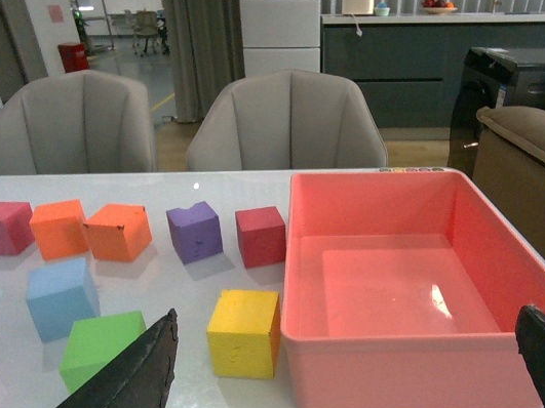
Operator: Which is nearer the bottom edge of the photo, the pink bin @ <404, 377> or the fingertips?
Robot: the pink bin @ <404, 377>
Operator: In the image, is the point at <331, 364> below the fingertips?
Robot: yes
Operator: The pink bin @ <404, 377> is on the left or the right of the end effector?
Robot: right
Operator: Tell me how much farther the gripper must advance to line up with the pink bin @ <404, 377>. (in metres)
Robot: 0.150
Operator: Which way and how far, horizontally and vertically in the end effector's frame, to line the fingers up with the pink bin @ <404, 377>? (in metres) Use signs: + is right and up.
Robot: (0.079, -0.201)
